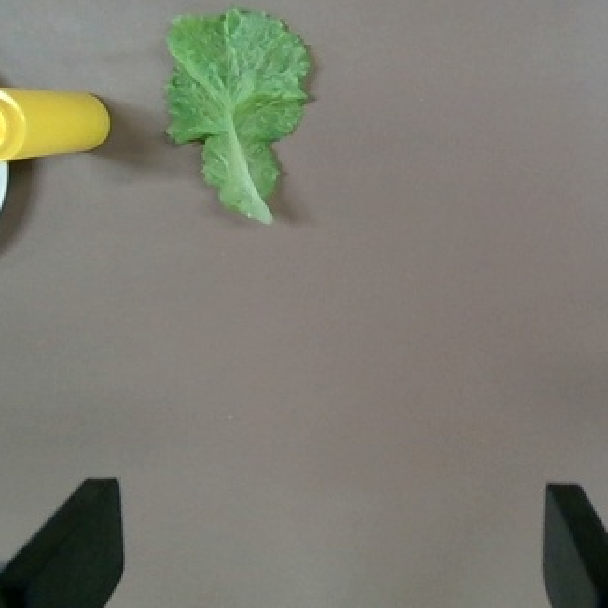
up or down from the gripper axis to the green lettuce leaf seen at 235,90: Up.
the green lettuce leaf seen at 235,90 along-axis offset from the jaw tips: 42 centimetres.
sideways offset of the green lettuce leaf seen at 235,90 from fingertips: 10 centimetres to the left.
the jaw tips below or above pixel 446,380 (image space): Below.
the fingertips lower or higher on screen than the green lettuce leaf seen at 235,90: Lower.
